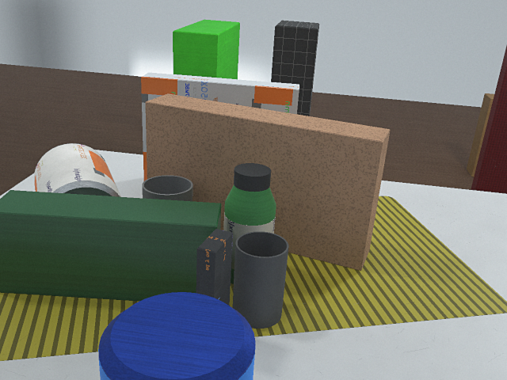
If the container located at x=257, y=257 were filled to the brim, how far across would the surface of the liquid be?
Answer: 0.04 m
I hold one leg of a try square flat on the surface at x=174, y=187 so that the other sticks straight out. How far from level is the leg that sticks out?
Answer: 1 degree
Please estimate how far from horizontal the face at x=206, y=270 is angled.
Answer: 90 degrees
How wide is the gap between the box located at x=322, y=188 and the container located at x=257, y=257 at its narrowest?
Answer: 0.08 m
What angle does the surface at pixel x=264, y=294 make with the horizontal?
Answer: 90 degrees
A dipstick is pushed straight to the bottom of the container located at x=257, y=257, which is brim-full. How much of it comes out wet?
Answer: 0.06 m
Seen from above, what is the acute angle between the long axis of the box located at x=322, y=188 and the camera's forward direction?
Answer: 69 degrees
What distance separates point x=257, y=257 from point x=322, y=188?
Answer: 0.12 m
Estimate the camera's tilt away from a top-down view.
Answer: 67 degrees
